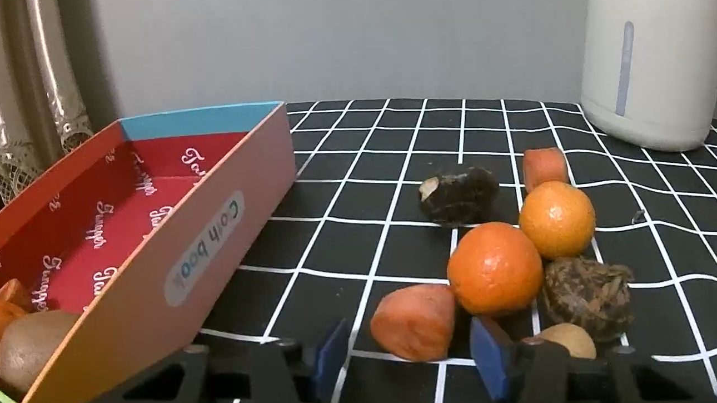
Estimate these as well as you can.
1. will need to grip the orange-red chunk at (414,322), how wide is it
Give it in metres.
Around 0.031 metres across.
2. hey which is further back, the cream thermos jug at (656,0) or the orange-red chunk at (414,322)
The cream thermos jug is farther.
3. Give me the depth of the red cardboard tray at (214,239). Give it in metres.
Roughly 0.180 metres.
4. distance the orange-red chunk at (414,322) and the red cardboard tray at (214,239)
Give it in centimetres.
~10.5 centimetres
